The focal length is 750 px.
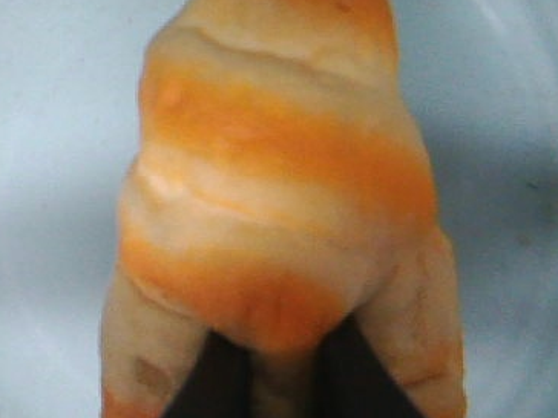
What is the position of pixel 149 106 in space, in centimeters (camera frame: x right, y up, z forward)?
(-1.9, 1.5, 11.1)

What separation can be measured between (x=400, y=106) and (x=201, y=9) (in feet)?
0.113

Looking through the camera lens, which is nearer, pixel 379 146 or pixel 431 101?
pixel 379 146

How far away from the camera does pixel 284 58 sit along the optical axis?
109mm

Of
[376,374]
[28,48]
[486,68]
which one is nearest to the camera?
[376,374]

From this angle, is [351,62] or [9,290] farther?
[9,290]

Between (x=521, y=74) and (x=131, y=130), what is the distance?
105mm

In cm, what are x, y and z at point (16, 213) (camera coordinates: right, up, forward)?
(-6.4, -0.1, 18.6)

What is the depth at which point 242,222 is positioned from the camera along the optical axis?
101 mm

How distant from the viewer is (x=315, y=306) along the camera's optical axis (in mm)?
101

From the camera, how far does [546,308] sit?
0.679ft

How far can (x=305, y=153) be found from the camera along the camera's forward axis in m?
0.102

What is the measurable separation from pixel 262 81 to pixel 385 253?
0.030 meters

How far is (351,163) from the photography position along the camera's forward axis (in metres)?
0.104

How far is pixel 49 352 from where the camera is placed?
19.1 cm

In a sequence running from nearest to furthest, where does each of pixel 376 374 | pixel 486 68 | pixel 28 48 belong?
1. pixel 376 374
2. pixel 28 48
3. pixel 486 68

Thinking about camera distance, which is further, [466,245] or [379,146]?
[466,245]

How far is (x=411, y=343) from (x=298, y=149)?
38 mm

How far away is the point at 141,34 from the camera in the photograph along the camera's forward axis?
18.7 centimetres

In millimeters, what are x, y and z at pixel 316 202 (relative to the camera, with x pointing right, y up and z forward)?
(5, 1, 102)

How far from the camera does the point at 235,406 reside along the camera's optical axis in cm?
8.9

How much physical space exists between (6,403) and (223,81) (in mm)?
122

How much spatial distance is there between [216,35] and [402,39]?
0.328 feet
